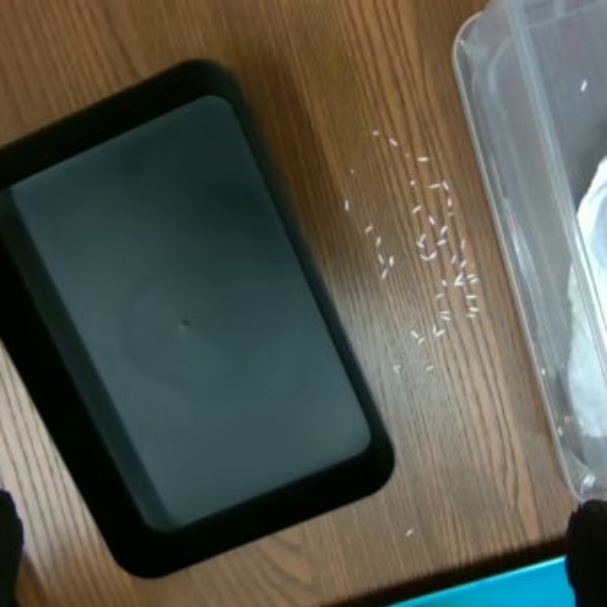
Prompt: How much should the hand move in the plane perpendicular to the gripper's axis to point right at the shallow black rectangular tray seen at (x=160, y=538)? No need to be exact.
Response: 4 inches to the left, 9 inches down.

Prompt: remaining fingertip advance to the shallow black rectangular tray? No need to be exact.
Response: 8 inches.

